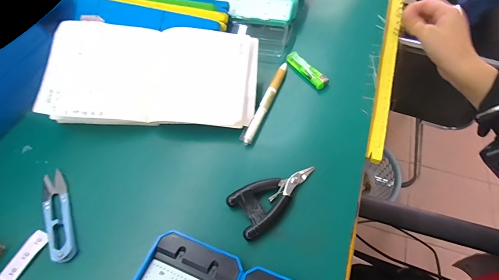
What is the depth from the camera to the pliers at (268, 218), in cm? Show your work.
Edge pixels: (232, 207), (313, 166)
Actual size parallel to the image plane ≈ 9.4 cm
Size in the image = √((313 - 232)² + (207 - 166)²) = 91 px
Focal length ≈ 280 px
Distance from the camera = focal length · actual size / size in the image = 280 · 9.4 / 91 = 28.9 cm
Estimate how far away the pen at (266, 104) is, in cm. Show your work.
Edge pixels: (287, 65), (243, 144)
Actual size parallel to the image plane ≈ 11.7 cm
Size in the image = √((287 - 243)² + (144 - 65)²) = 90 px
Distance from the camera = focal length · actual size / size in the image = 280 · 11.7 / 90 = 36.4 cm
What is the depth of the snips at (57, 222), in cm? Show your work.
Edge pixels: (55, 170), (68, 261)
Actual size parallel to the image plane ≈ 9.3 cm
Size in the image = √((68 - 55)² + (261 - 170)²) = 92 px
Distance from the camera = focal length · actual size / size in the image = 280 · 9.3 / 92 = 28.3 cm
